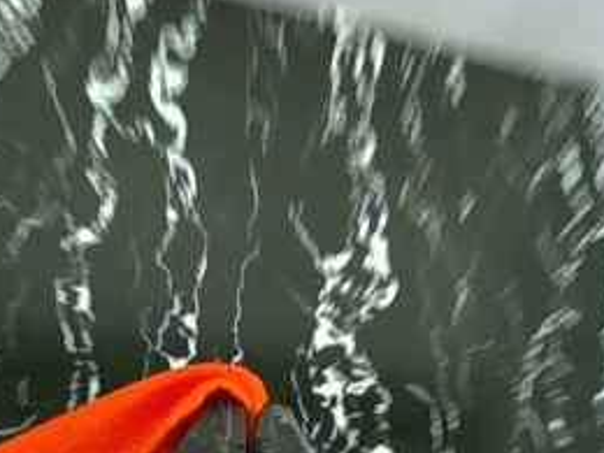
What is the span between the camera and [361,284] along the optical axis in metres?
0.593

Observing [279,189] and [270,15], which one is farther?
[270,15]

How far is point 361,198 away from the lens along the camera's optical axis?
2.027 feet

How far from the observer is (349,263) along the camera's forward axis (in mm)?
596

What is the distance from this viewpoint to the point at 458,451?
22.57 inches

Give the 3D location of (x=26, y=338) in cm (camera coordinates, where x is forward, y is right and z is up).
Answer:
(50.2, -15.6, -6.3)

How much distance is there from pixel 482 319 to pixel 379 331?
7.8 centimetres

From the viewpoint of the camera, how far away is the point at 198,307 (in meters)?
0.546

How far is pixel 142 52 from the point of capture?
1.964ft

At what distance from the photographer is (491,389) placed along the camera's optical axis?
59.9 cm

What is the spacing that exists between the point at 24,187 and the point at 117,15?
5.47 inches

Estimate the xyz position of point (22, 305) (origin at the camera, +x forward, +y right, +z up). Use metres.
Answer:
(0.508, -0.160, -0.045)

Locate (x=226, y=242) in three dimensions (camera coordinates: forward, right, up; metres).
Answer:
(0.569, -0.048, -0.011)

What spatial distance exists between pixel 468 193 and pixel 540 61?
0.140 meters

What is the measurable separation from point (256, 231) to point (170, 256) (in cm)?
6.0

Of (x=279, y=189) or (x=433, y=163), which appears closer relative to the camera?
(x=279, y=189)

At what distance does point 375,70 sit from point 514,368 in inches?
9.09

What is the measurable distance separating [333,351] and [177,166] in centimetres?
15.3

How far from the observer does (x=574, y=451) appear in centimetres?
60.4

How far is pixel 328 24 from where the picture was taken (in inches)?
26.08
